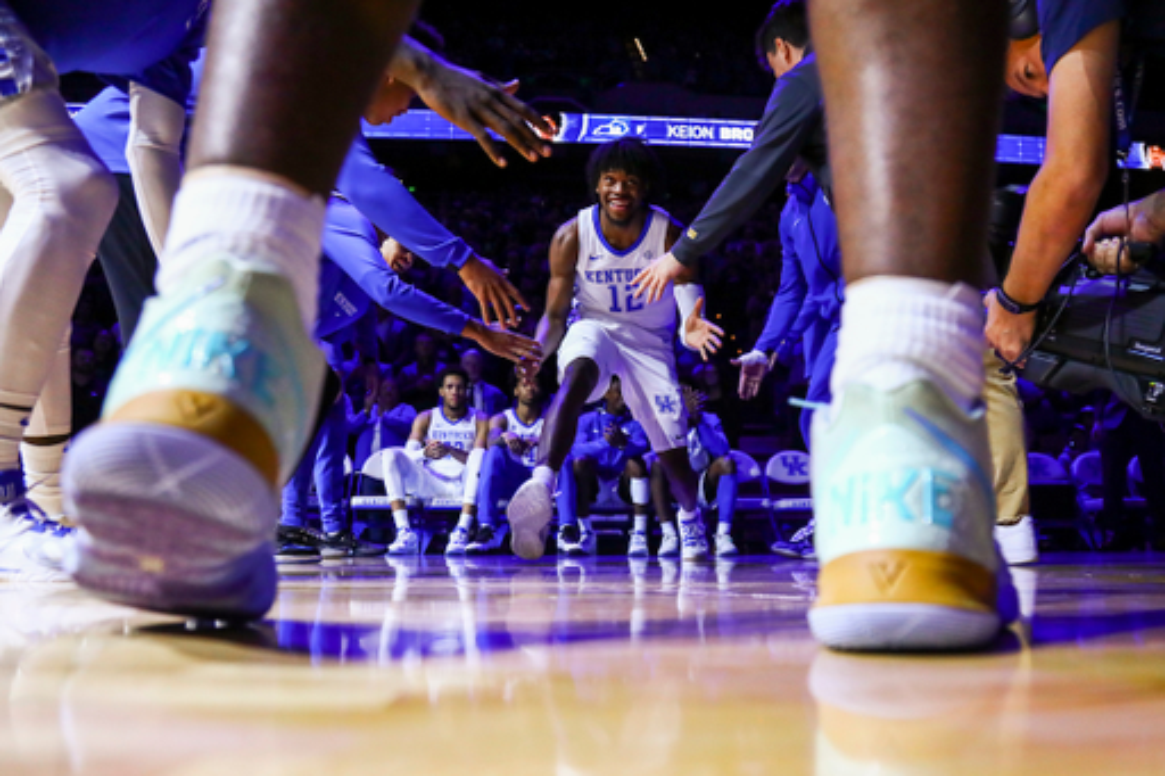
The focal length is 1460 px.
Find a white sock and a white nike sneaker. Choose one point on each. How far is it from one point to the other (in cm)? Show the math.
White sock: at (246, 228), depth ≈ 84.3 cm
White nike sneaker: at (196, 447), depth ≈ 80.2 cm
Difference in the image plane ≈ 12.6 cm
Depth difference = 84.3 − 80.2 = 4.1 cm
Total distance = √(difference in the image plane² + depth difference²) = √(12.6² + 4.1²) = 13.3 cm
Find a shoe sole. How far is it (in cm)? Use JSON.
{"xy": [171, 522], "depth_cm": 80.6}
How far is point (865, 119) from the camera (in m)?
0.87
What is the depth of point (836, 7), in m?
0.88
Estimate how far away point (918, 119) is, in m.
0.86
